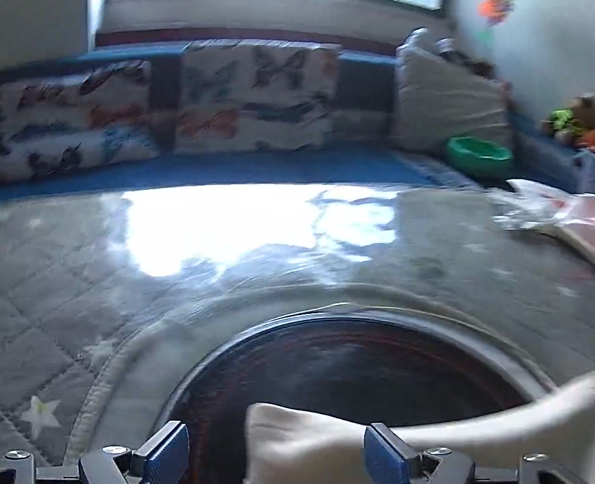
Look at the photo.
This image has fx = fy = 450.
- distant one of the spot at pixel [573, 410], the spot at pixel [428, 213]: The spot at pixel [428, 213]
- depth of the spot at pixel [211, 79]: 158.4 cm
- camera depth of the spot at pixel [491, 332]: 31.1 cm
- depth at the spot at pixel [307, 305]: 31.6 cm
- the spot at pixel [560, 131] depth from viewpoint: 166.3 cm
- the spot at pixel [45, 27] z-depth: 146.5 cm
